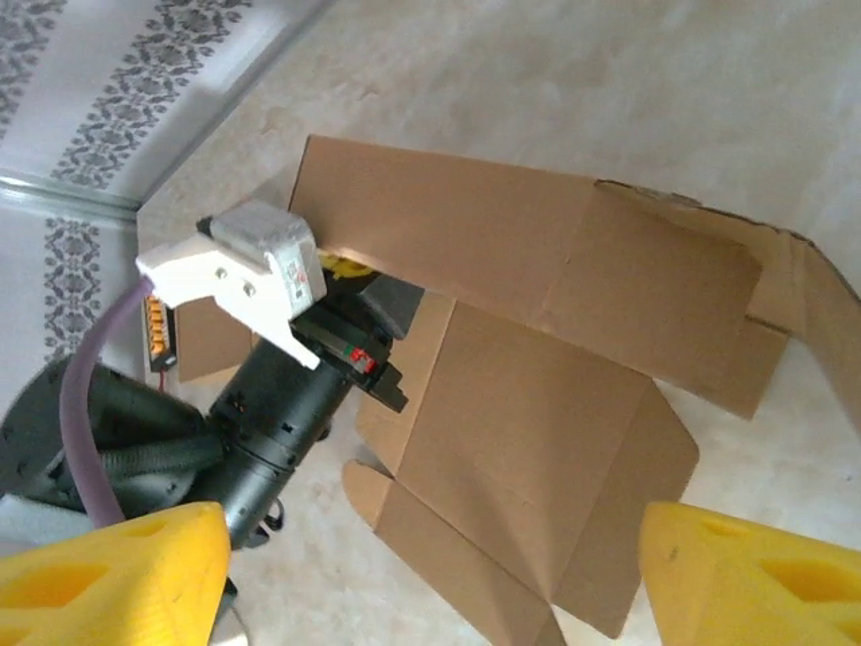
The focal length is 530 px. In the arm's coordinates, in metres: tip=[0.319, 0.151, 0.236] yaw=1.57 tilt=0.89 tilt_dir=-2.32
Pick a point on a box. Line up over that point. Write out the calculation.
Box: at (506, 234)
Spot straight below the gripper: (739, 435)
Offset right in the picture ≈ -0.034 m
Offset up in the picture ≈ 0.076 m
Picture right, in the arm's axes = (cos(yaw), sin(yaw)) = (cos(1.57), sin(1.57)) = (0.001, 1.000)
Picture up, in the arm's axes = (-sin(yaw), cos(yaw)) = (-1.000, 0.001)
Move = offset right × picture right + offset up × picture up = -0.034 × (0.001, 1.000) + 0.076 × (-1.000, 0.001) = (-0.076, -0.034) m
Goal = tip + move = (0.319, 0.151) + (-0.076, -0.034) = (0.243, 0.117) m
Length of the move = √((-0.076)² + (-0.034)²) = 0.083 m
Lined up before moving (within 0.02 m)? 0.083 ≥ 0.02, so no
